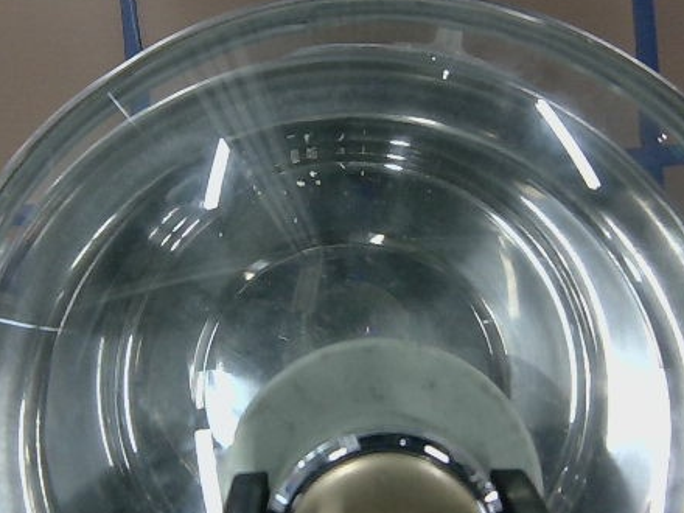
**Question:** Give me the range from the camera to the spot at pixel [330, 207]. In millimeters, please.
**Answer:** 287 mm

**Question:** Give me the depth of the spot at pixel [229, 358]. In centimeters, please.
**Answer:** 29.5 cm

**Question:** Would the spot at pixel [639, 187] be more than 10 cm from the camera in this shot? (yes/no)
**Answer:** Yes

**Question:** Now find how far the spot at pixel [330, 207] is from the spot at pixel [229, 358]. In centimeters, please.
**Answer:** 7.5 cm

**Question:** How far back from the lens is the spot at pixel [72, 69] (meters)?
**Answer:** 0.341 m

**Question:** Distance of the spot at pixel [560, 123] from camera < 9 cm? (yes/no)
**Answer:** No

